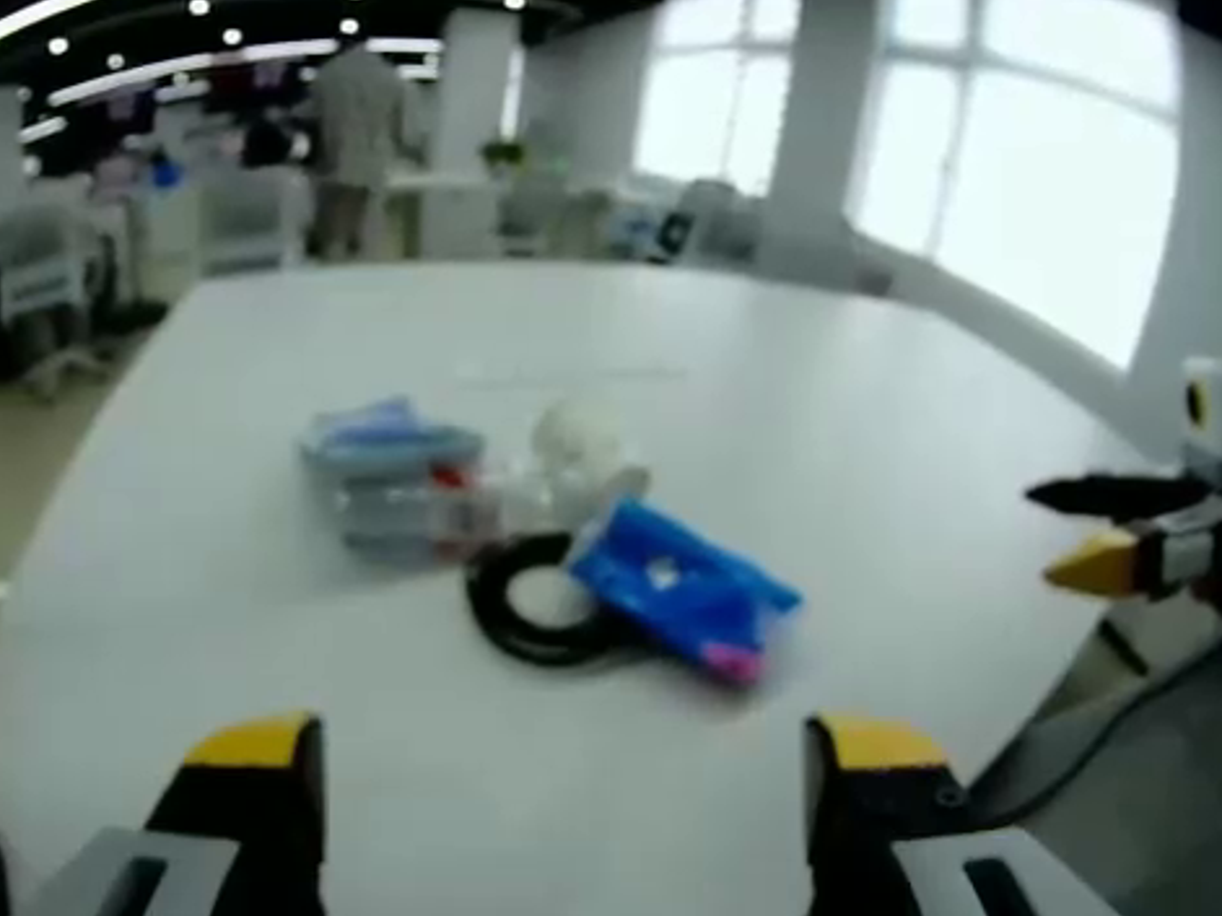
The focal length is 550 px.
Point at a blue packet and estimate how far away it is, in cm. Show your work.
Position in the image: (688, 592)
Edge pixels: (581, 535), (767, 638)
Apparent size = sqrt((767 - 581)**2 + (638 - 535)**2) = 213 px
Physical size ~ 12.9 cm
Depth = focal length * physical size / apparent size = 550 * 12.9 / 213 = 33.3 cm
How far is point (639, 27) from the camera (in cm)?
350.1
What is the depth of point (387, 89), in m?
1.94
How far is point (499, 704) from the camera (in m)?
0.28
